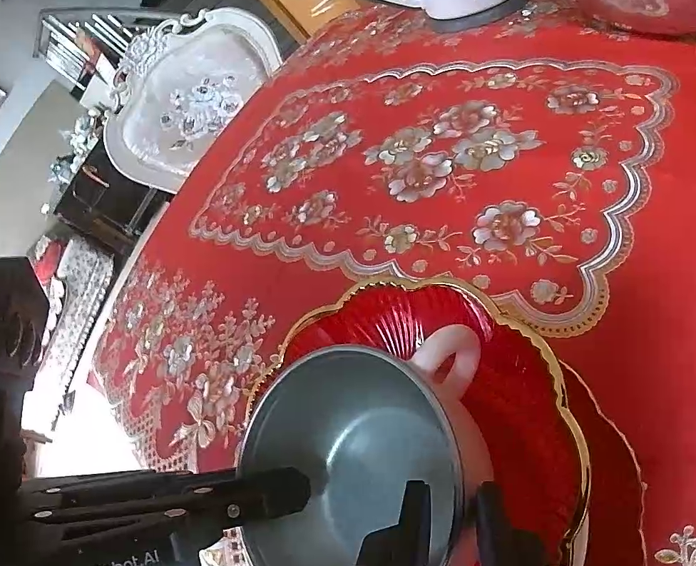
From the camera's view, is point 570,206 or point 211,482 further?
point 570,206

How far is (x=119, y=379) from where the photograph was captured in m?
0.56

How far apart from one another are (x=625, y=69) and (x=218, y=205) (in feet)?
1.69

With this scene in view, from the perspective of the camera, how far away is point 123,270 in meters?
3.34

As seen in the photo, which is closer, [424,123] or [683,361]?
[683,361]

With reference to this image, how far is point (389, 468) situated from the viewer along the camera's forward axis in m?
0.16

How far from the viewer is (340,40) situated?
72.0 centimetres

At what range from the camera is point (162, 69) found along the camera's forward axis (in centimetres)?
94.4

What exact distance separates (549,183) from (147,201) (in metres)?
3.66

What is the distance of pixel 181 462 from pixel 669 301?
0.42m

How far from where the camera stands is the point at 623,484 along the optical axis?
12.8cm

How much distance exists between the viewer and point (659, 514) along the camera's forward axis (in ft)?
0.48

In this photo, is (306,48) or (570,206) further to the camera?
(306,48)

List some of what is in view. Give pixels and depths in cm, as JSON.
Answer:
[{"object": "pink handled cup", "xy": [453, 354], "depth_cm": 14.8}]

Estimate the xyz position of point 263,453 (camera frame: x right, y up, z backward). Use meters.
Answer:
(-0.038, -0.069, -0.172)

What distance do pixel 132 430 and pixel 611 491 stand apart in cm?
51.9

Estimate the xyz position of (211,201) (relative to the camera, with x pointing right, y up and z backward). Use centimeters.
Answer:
(-20.5, 12.6, -62.8)

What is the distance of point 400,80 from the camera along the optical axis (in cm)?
49.3
